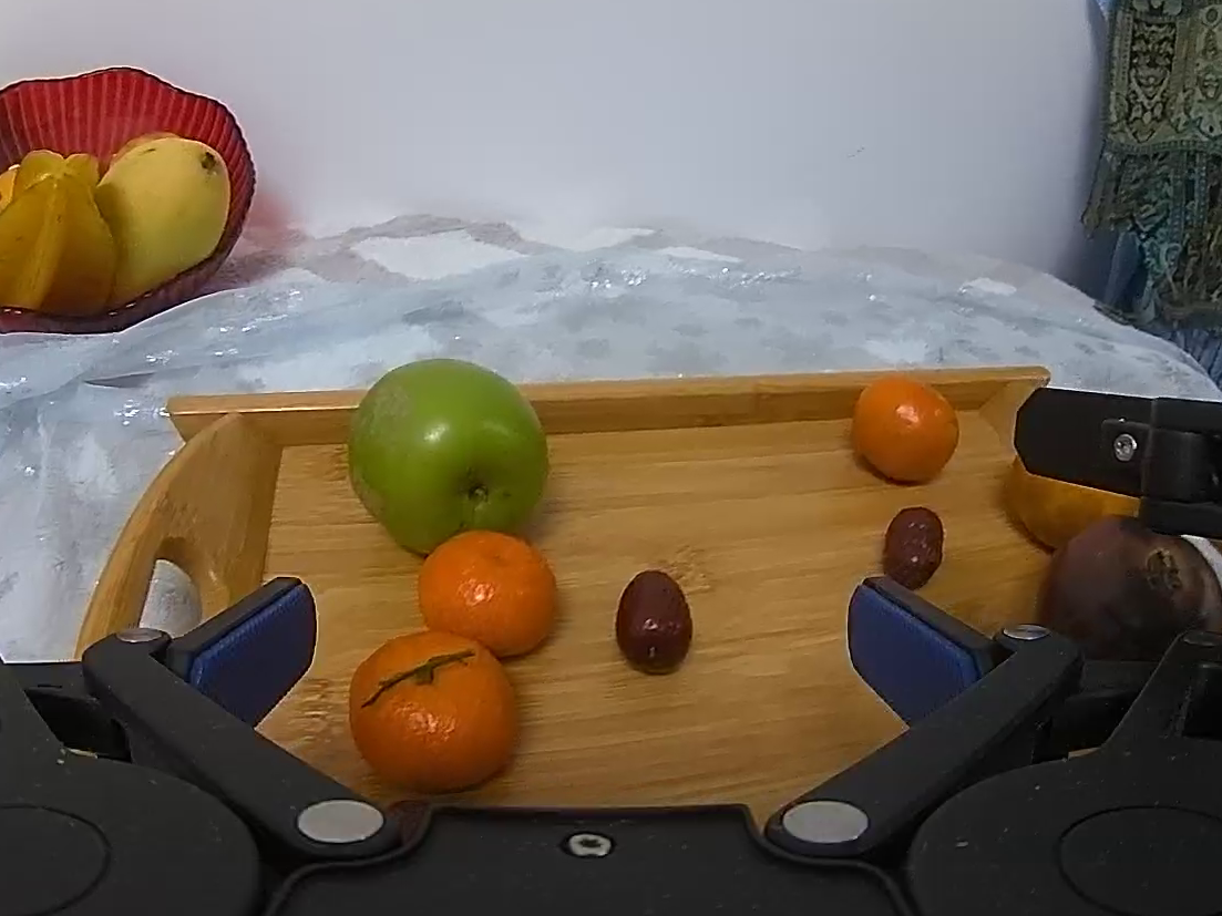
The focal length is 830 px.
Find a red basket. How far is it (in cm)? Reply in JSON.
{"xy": [95, 111], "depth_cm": 45.7}
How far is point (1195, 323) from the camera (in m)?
0.574
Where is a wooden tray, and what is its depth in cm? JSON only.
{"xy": [736, 486], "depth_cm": 29.1}
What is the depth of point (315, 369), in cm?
35.6
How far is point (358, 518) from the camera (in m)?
0.261
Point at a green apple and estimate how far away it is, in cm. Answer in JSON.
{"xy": [447, 451], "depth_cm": 22.2}
